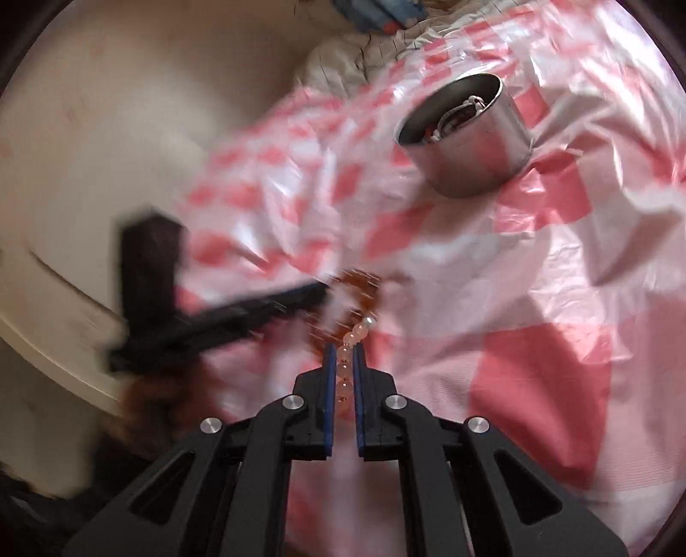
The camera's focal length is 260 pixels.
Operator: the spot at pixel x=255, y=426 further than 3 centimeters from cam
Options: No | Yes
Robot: Yes
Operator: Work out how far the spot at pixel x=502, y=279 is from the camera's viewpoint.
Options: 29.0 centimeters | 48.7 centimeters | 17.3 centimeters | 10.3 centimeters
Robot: 10.3 centimeters
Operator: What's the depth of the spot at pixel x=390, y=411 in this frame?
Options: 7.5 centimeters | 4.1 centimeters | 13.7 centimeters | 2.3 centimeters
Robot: 7.5 centimeters
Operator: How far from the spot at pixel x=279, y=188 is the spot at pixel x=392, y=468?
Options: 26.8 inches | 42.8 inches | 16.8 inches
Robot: 16.8 inches
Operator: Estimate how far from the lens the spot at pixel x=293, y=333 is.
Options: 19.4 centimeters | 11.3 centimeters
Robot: 19.4 centimeters
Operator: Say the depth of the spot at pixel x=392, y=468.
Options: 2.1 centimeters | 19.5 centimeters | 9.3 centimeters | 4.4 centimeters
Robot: 9.3 centimeters
